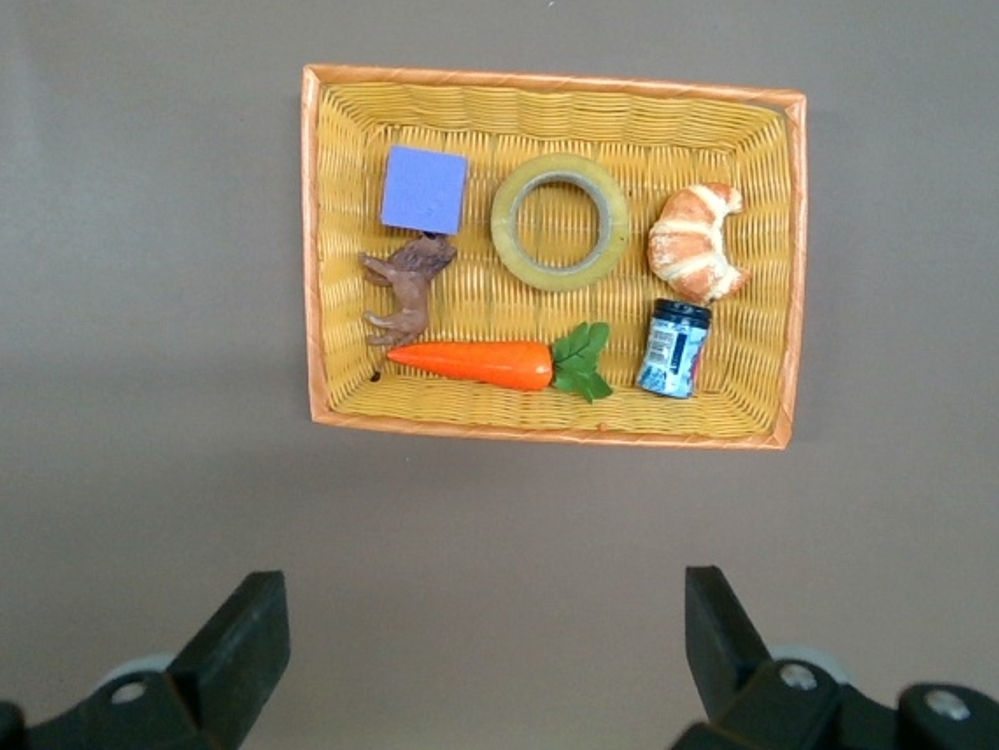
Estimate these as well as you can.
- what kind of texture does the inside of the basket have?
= a woven wicker texture
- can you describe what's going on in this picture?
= a yellow wicker basket sits on a plain grey surface with a handful of items inside. it holds a blue block, a roll of tape, a croissant, a brown toy animal, a carrot with green leaves and a small blue container with a dark lid. two dark gripper fingers poke in from the bottom of the view.
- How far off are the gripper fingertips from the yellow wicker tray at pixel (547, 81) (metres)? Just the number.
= 0.433
